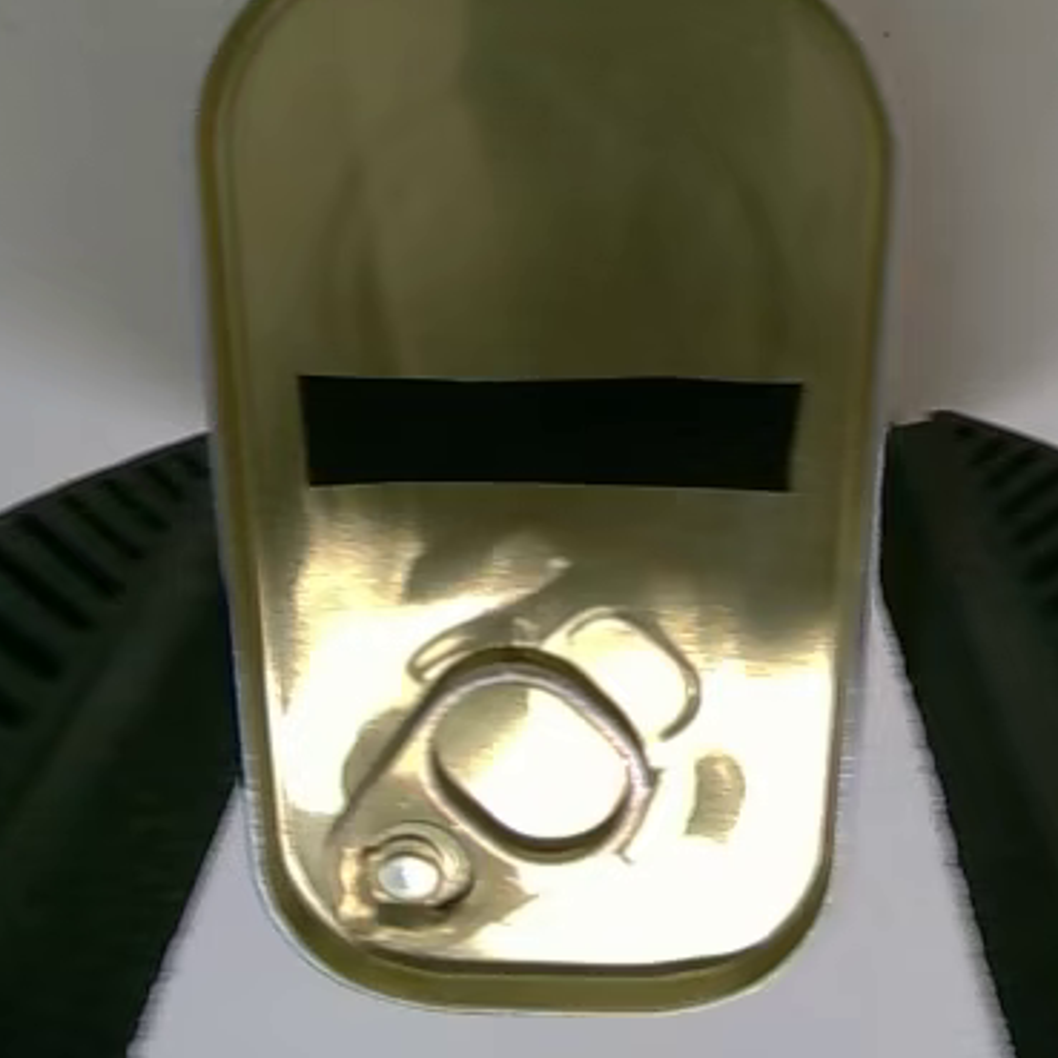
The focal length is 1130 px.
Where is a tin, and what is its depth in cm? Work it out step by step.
Position in the image: (546, 187)
Opposite edges: (219, 470), (873, 470)
Size in the image = 873 - 219 = 654 px
True size ≈ 5.9 cm
Depth = focal length · true size / size in the image = 1130 · 5.9 / 654 = 10.2 cm
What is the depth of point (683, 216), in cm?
9.4
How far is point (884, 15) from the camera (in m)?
0.131
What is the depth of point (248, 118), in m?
0.092
